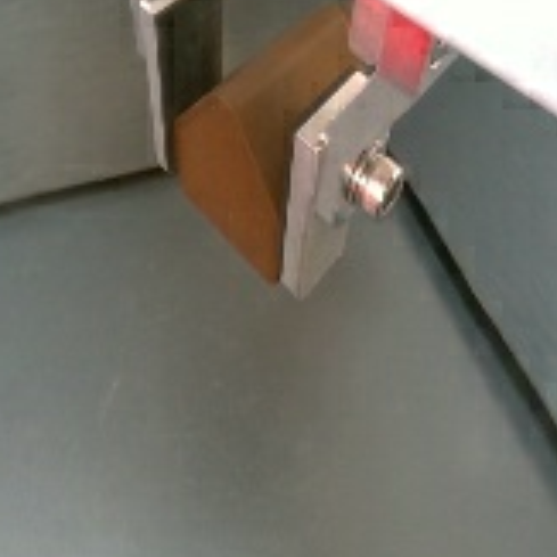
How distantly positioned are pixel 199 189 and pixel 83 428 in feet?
0.360

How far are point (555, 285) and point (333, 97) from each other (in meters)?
0.184

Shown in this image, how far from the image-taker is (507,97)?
28.4 centimetres

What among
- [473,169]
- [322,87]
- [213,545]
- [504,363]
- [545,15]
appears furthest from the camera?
[473,169]

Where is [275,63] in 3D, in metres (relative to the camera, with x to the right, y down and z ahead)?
(-0.001, -0.039, 0.130)

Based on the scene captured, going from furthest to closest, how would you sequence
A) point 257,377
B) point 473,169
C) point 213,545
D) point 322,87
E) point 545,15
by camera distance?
point 473,169, point 257,377, point 213,545, point 322,87, point 545,15

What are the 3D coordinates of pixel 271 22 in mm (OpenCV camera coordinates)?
(-4, -106, 297)

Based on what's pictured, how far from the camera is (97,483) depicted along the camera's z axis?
20.3 centimetres

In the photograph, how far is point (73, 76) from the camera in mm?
259

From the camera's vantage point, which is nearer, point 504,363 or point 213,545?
point 213,545

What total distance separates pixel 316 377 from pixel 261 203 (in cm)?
12.5

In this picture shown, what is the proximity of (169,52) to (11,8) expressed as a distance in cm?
16.0

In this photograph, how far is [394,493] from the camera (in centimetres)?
22.3

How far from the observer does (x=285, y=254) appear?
5.17 inches

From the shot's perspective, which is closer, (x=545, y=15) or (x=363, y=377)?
(x=545, y=15)

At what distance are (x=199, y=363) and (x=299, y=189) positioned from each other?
0.135 metres

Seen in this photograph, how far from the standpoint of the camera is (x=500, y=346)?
0.267 metres

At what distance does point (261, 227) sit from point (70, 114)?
0.555 feet

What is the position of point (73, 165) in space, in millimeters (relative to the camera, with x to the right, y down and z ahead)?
(-105, -43, 264)

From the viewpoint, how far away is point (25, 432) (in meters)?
0.207

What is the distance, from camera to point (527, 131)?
27.4 centimetres

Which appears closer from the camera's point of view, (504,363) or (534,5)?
(534,5)

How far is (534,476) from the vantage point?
0.783 ft
